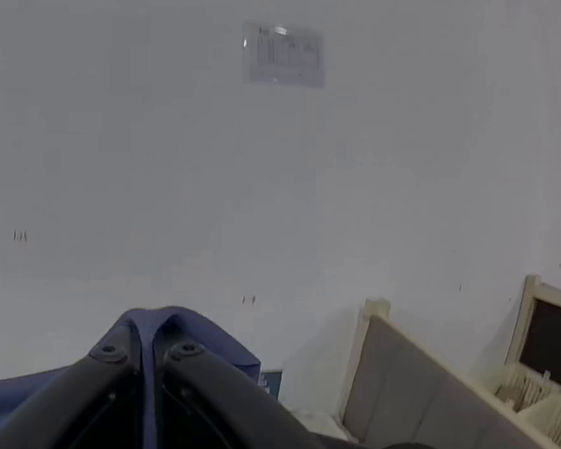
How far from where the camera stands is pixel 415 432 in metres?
0.673

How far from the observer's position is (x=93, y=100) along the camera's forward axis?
764 mm

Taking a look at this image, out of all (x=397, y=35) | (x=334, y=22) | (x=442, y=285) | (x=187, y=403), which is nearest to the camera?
(x=187, y=403)

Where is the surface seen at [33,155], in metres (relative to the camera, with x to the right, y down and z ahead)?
(-0.599, -0.161, 0.738)

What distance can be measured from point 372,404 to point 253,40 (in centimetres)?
95.2

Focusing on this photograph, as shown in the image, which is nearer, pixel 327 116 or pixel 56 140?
pixel 56 140

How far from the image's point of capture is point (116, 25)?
74.9cm

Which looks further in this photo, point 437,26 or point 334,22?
point 437,26

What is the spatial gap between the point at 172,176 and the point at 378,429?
2.599ft

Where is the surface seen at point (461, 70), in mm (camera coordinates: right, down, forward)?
(625, -453, 1066)

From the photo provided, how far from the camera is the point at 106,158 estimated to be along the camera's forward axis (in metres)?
0.797

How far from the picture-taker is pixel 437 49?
1.030m

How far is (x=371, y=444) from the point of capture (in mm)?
798

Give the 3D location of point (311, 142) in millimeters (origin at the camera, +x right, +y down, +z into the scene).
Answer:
(84, -207, 944)

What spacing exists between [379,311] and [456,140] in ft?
1.844

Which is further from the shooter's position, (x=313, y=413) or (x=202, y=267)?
(x=313, y=413)

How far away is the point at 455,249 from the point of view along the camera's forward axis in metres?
1.138

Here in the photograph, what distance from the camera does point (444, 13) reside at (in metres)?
1.026

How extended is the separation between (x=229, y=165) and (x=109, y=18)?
489 mm

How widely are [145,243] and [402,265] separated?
0.735m

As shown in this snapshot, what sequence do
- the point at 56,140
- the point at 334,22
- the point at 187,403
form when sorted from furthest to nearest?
1. the point at 334,22
2. the point at 56,140
3. the point at 187,403

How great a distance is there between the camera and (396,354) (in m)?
0.822

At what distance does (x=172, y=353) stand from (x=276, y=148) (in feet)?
2.825
